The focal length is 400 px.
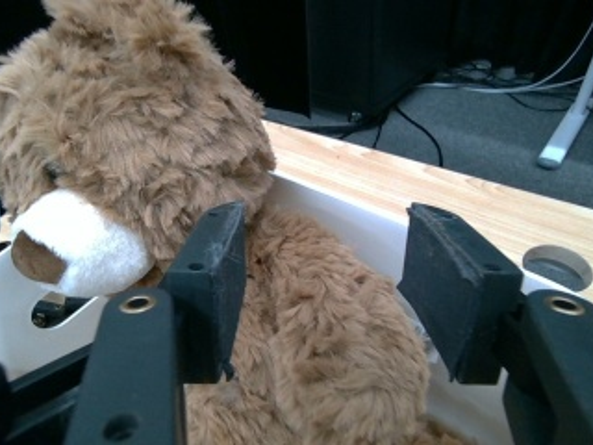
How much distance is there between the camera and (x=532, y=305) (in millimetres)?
68

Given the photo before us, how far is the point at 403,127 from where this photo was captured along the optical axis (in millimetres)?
1652

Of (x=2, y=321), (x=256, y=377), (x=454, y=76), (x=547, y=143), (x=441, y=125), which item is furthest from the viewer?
(x=454, y=76)

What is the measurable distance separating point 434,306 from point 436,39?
1.923m

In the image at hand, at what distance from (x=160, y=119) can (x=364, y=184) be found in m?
0.317

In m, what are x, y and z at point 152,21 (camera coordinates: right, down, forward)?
(-0.048, -0.067, 0.133)

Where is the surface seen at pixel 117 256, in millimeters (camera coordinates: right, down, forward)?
(-65, 13, 147)

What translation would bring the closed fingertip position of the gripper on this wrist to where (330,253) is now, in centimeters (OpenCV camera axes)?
(0.6, 0.6, 5.7)

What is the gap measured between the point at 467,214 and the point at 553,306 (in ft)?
1.110

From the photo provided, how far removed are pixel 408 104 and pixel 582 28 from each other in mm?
679

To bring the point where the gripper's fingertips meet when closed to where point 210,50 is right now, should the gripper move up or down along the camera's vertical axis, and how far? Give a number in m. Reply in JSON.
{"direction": "up", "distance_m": 0.070}

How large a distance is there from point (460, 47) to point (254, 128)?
6.713ft

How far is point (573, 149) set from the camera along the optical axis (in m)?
1.410

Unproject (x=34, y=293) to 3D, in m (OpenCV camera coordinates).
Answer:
(-0.148, 0.040, 0.224)

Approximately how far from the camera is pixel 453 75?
189.9cm

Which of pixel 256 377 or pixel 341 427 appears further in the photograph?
pixel 256 377

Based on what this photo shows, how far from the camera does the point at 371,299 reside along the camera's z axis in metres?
0.161

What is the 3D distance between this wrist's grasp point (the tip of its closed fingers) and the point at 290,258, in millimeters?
59

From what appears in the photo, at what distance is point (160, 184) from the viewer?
5.66 inches

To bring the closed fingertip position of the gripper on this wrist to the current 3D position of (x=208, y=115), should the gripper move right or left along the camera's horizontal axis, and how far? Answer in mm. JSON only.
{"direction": "left", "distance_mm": 40}

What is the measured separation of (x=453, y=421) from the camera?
0.772 feet

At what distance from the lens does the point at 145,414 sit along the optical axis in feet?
0.155

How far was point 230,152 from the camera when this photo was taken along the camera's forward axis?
0.508 ft

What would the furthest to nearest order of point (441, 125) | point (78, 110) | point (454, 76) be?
point (454, 76), point (441, 125), point (78, 110)

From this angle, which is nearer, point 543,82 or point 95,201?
point 95,201

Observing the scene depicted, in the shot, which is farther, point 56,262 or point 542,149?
point 542,149
